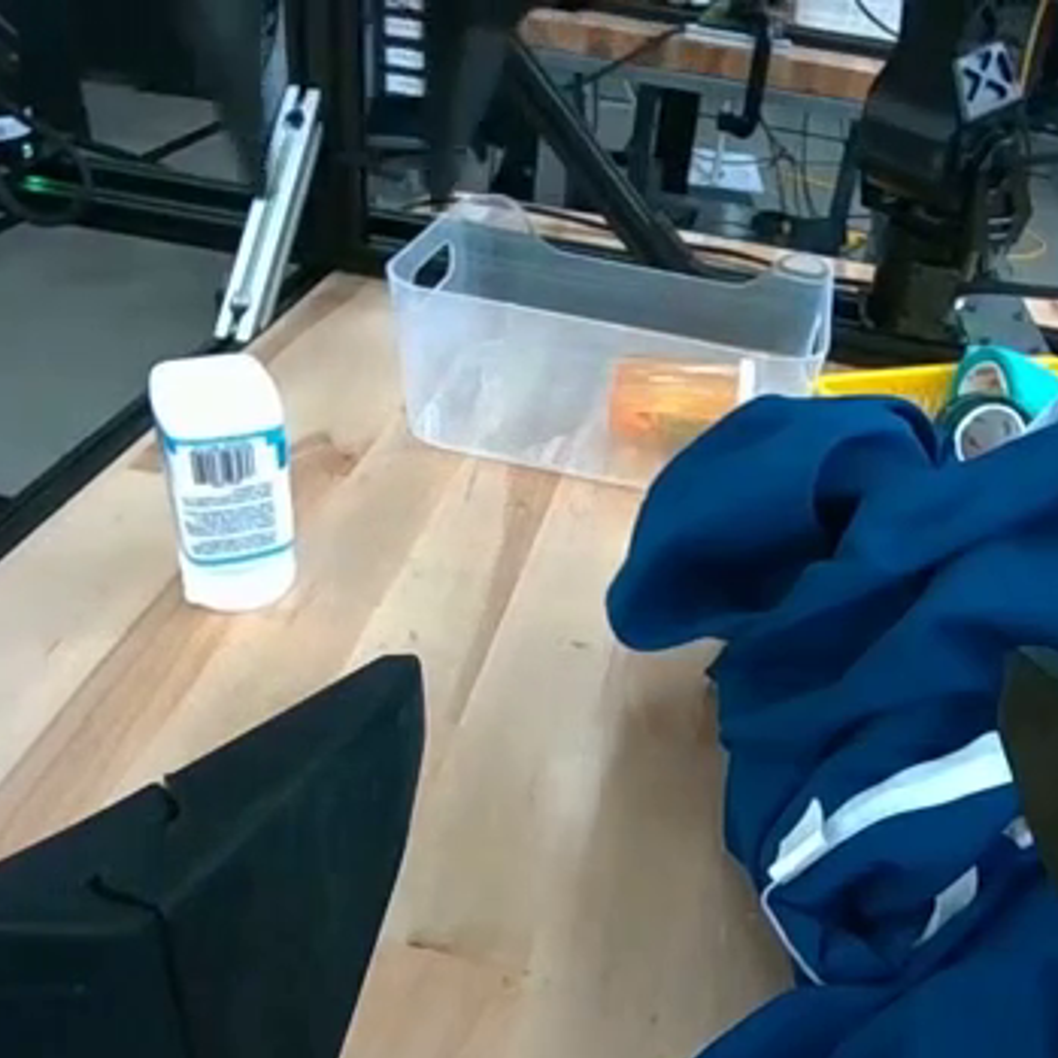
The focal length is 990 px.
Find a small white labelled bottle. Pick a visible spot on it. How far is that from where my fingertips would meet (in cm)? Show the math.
Where the fingertips would meet: at (741, 708), depth ≈ 10.9 cm
Small white labelled bottle: at (213, 395), depth ≈ 32.3 cm
Ahead = object depth - fingertip depth = 32.3 - 10.9 = 21.4 cm
Right of the fingertips ≈ -15.3 cm
Down from the fingertips ≈ -6.6 cm
Distance = sqrt(ahead^2 + right^2 + down^2) = sqrt(21.4^2 + (-15.3)^2 + (-6.6)^2) = 27.1 cm
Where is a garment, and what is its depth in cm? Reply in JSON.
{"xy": [874, 562], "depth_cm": 22.1}
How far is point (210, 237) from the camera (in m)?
0.62
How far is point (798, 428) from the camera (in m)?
0.25
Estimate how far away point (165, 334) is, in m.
2.20
